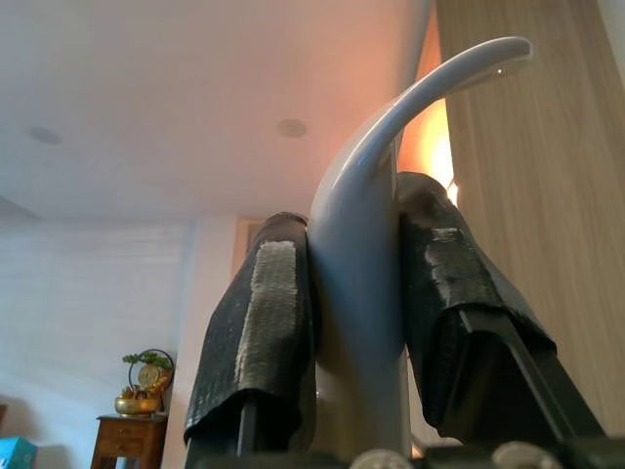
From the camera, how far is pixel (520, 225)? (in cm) roughly 86.9cm
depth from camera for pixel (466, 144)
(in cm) roughly 95.2cm
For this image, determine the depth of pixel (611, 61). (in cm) roughly 98.8cm
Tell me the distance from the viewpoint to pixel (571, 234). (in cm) roughly 85.4cm
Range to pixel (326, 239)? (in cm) roughly 7.5cm
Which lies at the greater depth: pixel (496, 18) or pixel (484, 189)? pixel (496, 18)
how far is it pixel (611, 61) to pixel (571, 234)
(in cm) roughly 49.3cm
